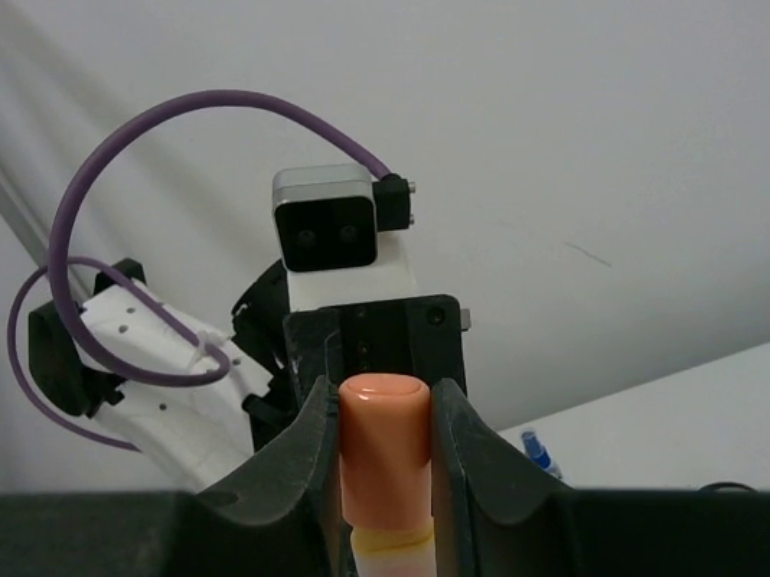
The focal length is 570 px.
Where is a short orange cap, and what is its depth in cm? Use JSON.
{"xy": [382, 407], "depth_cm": 12.8}
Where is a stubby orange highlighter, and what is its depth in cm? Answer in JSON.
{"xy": [385, 481], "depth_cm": 13.2}
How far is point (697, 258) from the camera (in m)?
0.750
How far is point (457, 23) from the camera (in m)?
0.658
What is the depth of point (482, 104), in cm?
69.3
